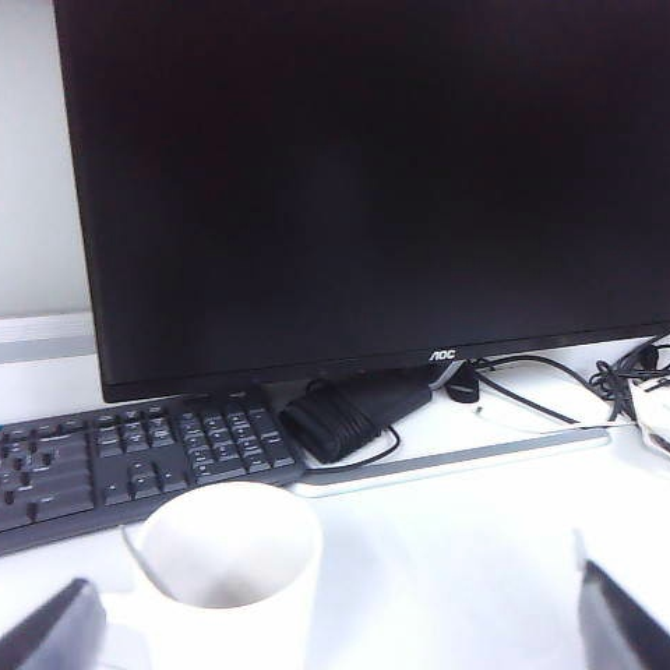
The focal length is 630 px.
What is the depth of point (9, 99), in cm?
44.4
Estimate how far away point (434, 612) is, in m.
0.42
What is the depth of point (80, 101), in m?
0.37
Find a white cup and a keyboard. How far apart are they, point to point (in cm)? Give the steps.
White cup: pixel (233, 550), depth ~ 34.5 cm
Keyboard: pixel (25, 485), depth ~ 45.6 cm
Gap in the image plane ~ 17.7 cm
Depth gap = 45.6 - 34.5 = 11.1 cm
Distance = sqrt(gap in the image plane**2 + depth gap**2) = sqrt(17.7**2 + 11.1**2) = 20.9 cm
